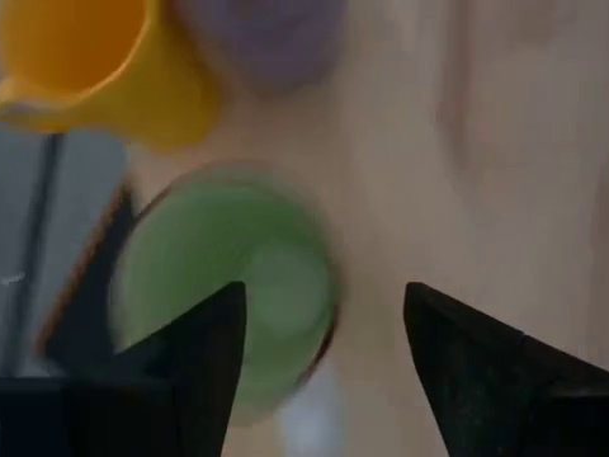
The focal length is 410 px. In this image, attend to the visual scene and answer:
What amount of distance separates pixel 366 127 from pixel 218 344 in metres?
0.195

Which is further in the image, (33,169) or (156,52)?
(33,169)

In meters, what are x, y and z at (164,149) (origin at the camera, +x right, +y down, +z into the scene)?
(-0.091, -0.051, 0.263)

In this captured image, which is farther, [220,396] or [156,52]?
[156,52]

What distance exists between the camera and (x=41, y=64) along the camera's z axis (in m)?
0.194

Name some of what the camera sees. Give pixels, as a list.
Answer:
- green mug (207,241)

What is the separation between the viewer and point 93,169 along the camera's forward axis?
1.325 meters

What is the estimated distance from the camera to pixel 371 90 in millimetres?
249

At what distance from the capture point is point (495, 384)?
6.8 cm

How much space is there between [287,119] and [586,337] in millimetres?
298

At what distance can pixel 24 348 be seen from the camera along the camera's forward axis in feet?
4.277

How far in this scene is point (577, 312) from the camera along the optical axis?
340 mm

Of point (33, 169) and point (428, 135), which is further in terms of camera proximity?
point (33, 169)

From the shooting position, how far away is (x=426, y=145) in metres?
0.238

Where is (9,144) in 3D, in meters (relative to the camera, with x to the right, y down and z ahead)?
(-1.033, -0.296, 1.404)

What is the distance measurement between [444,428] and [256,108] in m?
0.219

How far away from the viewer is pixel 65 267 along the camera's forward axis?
1.306 metres

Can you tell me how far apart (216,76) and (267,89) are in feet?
0.106
